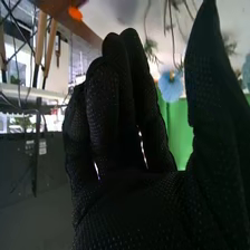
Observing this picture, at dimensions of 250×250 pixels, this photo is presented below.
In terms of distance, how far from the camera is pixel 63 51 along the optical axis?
177.4cm

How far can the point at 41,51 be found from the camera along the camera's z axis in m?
0.564

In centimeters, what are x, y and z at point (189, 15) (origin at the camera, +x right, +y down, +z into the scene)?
(6.1, -5.9, 12.1)

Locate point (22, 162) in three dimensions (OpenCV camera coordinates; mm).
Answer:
(-394, 83, 476)

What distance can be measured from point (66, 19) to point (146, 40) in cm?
9.4

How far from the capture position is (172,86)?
23.2cm

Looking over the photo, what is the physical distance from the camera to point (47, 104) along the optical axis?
497mm

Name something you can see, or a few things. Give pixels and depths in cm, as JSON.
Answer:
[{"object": "blue flower", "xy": [171, 87], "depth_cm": 23.2}]

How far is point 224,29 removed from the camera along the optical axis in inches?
5.48

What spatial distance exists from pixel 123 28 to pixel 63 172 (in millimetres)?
599

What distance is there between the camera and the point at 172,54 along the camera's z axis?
18.3cm

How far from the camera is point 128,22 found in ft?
0.440

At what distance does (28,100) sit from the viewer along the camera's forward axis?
0.453 metres
